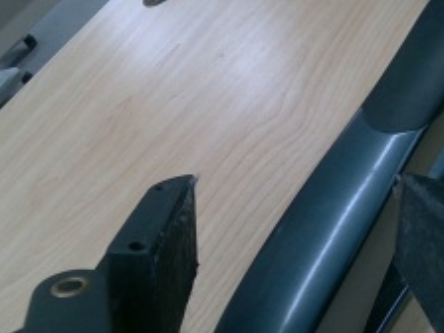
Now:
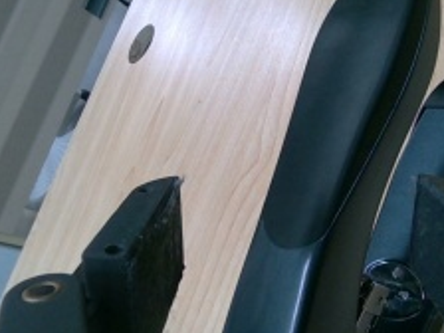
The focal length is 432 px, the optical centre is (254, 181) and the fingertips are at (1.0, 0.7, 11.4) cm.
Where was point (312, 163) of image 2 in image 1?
[422, 72]
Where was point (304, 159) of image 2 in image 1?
[415, 68]
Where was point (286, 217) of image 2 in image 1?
[388, 109]
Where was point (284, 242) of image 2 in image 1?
[384, 128]
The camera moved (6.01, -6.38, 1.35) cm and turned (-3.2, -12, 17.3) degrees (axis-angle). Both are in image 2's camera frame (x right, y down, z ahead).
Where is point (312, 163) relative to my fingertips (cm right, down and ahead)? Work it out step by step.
In image 1: (422, 72)
Lens distortion: small
With the camera's turn undone = (422, 72) rotated by (3.2, 12, -17.3) degrees = (489, -32)
Disparity in y = -32 - 163 = -195 px
Pixels from centre = -32 - 181 = -213 px
Depth = (focal length · move down - pixels from centre · move ahead) / disparity = (432 · (-6.38) - (-213) · 1.35) / (-195) = (-2756.16 - (-287.55)) / (-195) = -2468.61 / (-195) = 12.7 cm
Right of the camera = (x - centre x) · depth / focal length = (312 - 254) · 12.7 / 432 = 1.7 cm
Down from the camera = (y - centre y) · depth / focal length = (163 - 181) · 12.7 / 432 = -0.5 cm
Offset = (right, down, depth) - fingertips = (1.7, -0.5, 12.7) - (1.0, 0.7, 11.4) = (0.7, -1.2, 1.3) cm
Between the fingers? no
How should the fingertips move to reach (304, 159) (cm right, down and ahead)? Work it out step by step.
In image 1: (415, 68)
Lens distortion: small
With the camera's turn undone = (415, 68) rotated by (3.2, 12, -17.3) degrees = (480, -34)
Disparity in y = -34 - 159 = -193 px
Pixels from centre = -34 - 181 = -215 px
Depth = (focal length · move down - pixels from centre · move ahead) / disparity = (432 · (-6.38) - (-215) · 1.35) / (-193) = (-2756.16 - (-290.25)) / (-193) = -2465.91 / (-193) = 12.8 cm
Right of the camera = (x - centre x) · depth / focal length = (304 - 254) · 12.8 / 432 = 1.5 cm
Down from the camera = (y - centre y) · depth / focal length = (159 - 181) · 12.8 / 432 = -0.7 cm
Offset = (right, down, depth) - fingertips = (1.5, -0.7, 12.8) - (1.0, 0.7, 11.4) = (0.5, -1.4, 1.4) cm
Between the fingers? no
